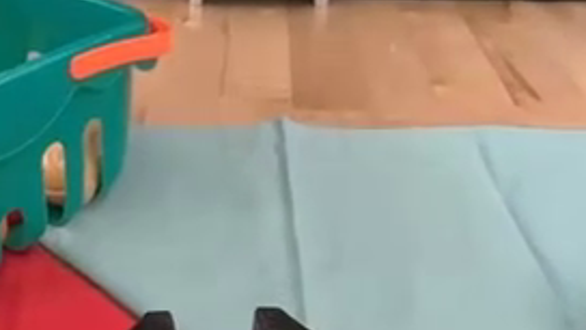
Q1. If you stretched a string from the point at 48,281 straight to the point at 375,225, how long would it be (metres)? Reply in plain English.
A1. From the point at 48,281 to the point at 375,225 it is 0.160m.

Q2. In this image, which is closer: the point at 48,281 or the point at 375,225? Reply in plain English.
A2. Between the point at 48,281 and the point at 375,225, the one more in the foreground is the point at 48,281.

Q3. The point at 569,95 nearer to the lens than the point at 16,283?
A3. nope

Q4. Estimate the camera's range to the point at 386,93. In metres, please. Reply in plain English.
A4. From where the picture was taken, the point at 386,93 is about 0.482m away.

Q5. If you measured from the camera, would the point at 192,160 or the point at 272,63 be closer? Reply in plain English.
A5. Of the point at 192,160 and the point at 272,63, nearest the camera position is the point at 192,160.

